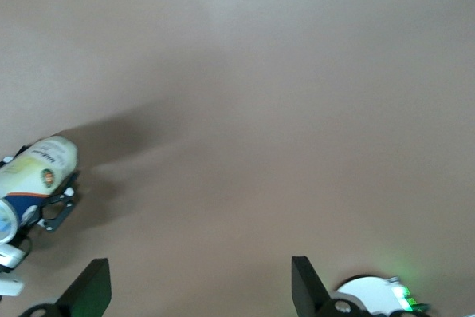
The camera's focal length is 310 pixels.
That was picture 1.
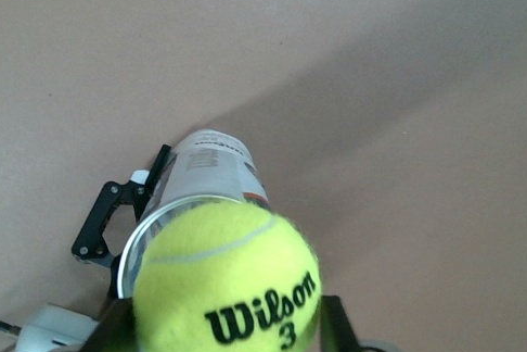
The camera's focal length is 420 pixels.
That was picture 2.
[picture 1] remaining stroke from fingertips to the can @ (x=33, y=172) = 26.1 cm
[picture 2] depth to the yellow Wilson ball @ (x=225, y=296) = 12.5 cm
